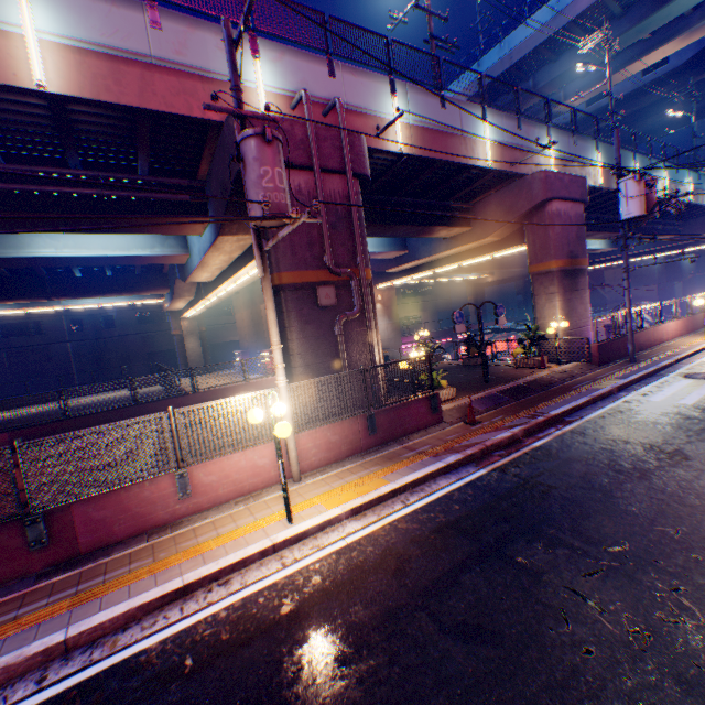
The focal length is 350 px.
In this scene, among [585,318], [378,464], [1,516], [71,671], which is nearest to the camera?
[71,671]

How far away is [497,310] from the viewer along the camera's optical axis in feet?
49.5

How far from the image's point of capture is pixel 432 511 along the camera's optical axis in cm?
656

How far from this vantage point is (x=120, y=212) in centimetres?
1127

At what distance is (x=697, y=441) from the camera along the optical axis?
311 inches

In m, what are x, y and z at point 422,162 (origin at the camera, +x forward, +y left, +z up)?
(14.59, -2.90, 7.87)

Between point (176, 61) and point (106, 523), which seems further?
point (176, 61)

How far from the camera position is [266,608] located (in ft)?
15.7

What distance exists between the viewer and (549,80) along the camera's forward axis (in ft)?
107

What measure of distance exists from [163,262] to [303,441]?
14.6 metres

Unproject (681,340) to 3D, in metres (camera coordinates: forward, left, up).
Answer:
(19.55, -18.23, 0.64)

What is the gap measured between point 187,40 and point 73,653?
12.8 m

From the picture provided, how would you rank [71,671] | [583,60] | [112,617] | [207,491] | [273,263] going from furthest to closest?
[583,60]
[273,263]
[207,491]
[112,617]
[71,671]

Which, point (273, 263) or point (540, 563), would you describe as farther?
point (273, 263)

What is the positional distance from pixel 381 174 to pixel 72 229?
12699 mm

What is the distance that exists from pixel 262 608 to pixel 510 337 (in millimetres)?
50881

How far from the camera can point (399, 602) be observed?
459 centimetres

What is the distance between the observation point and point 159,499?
6875mm

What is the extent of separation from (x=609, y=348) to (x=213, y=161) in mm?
18065

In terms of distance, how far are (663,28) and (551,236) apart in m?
30.4

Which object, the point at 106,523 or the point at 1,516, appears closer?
the point at 1,516

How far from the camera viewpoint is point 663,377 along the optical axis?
13492 mm

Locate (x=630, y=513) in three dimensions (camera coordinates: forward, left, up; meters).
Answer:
(5.71, -4.51, -2.62)
